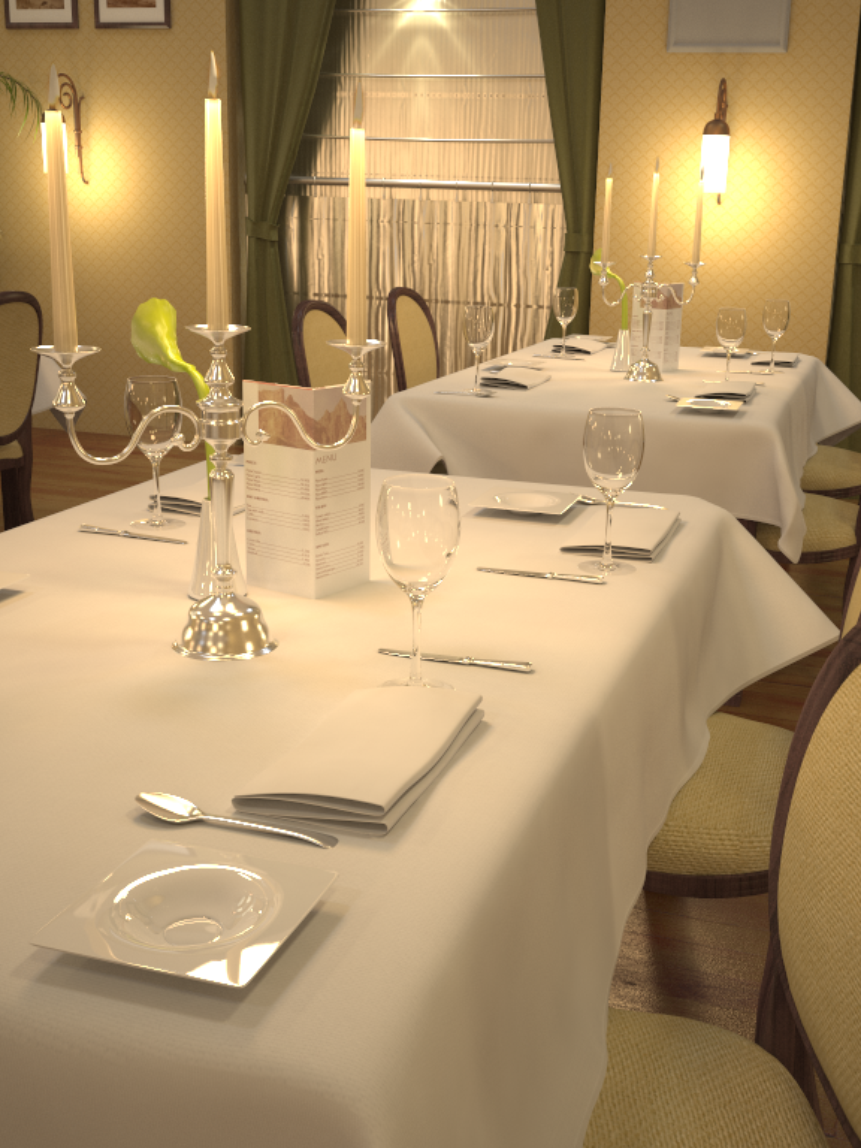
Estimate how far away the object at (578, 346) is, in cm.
474.0
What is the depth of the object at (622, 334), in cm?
417.8
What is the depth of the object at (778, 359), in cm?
456.9
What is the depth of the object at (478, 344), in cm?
362.0
